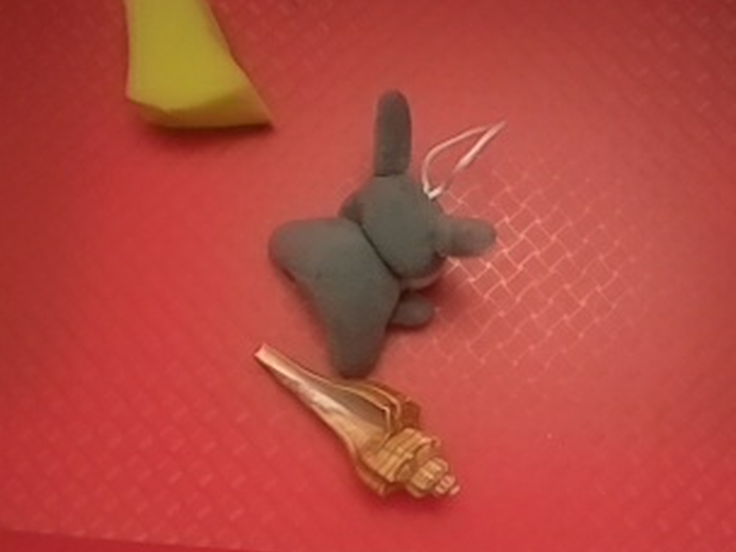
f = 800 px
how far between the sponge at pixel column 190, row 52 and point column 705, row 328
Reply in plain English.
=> In the real scene, the sponge at pixel column 190, row 52 and point column 705, row 328 are separated by 208 mm, point to point.
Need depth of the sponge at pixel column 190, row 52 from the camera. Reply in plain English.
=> By my estimate, the sponge at pixel column 190, row 52 is 290 mm from the camera.
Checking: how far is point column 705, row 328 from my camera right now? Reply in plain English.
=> The camera is separated from point column 705, row 328 by 286 mm.
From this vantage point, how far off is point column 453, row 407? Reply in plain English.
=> The distance from the camera to point column 453, row 407 is 286 mm.
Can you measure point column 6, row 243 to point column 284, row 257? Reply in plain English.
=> From point column 6, row 243 to point column 284, row 257 it is 114 mm.
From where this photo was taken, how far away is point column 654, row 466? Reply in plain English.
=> The camera sees point column 654, row 466 at a depth of 276 mm.
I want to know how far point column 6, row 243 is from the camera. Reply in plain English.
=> Along the camera's viewing axis, point column 6, row 243 is 314 mm out.
